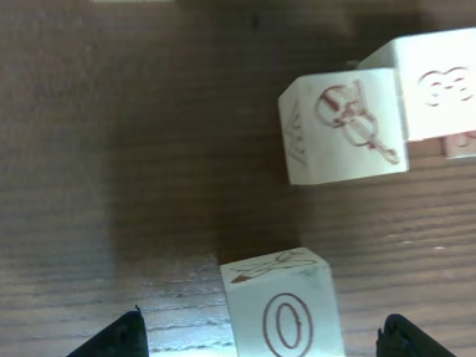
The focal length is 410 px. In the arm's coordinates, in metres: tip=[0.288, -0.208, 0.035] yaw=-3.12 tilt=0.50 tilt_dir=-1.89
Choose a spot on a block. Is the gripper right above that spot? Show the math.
Block: pixel (279, 284)
Where the gripper would land: (250, 316)
Error right in the picture ≈ 0.008 m
Error up in the picture ≈ 0.009 m
Picture right, in the arm's axes = (cos(yaw), sin(yaw)) = (cos(-3.12), sin(-3.12)) = (-1.000, -0.022)
Picture up, in the arm's axes = (-sin(yaw), cos(yaw)) = (0.022, -1.000)
Move = error right · picture right + error up · picture up = 0.008 · (-1.000, -0.022) + 0.009 · (0.022, -1.000) = (-0.008, -0.009) m
Goal = tip + move = (0.288, -0.208) + (-0.008, -0.009) = (0.280, -0.217) m
Distance to move = √((-0.008)² + (-0.009)²) = 0.012 m
Lined up (within 0.02 m)? 0.012 < 0.02, so yes
